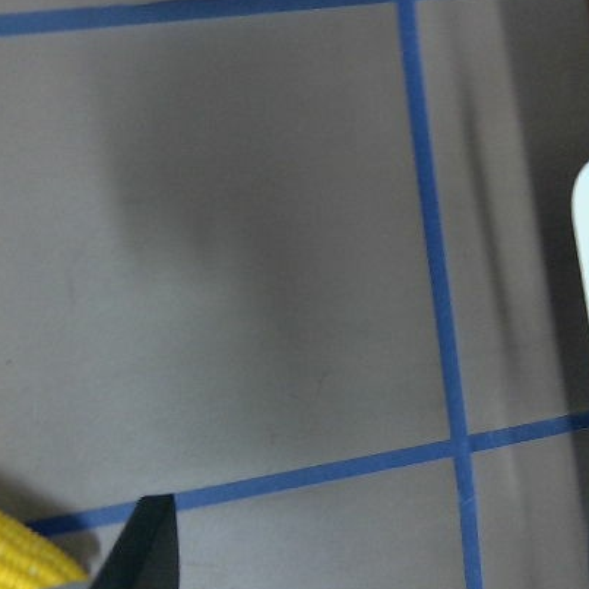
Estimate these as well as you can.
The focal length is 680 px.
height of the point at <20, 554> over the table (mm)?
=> About 32 mm
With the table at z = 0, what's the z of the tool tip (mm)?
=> About 187 mm
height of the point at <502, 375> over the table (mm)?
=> About 0 mm
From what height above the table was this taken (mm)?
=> About 335 mm
